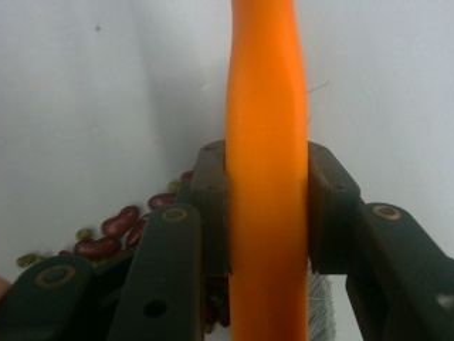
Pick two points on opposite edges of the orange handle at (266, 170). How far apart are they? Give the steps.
Real size ≈ 2.0 cm
Opposite edges: (227, 170), (307, 170)
Size in pixels = 307 - 227 = 80 px
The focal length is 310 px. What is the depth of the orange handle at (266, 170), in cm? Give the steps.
Distance = focal length × real size / size in pixels = 310 × 2.0 / 80 = 7.8 cm
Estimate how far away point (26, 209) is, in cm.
11.4
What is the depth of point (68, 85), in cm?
11.9
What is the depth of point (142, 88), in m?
0.128
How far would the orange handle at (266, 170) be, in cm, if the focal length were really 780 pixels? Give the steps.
Distance = focal length × real size / size in pixels = 780 × 2.0 / 80 = 19.5 cm
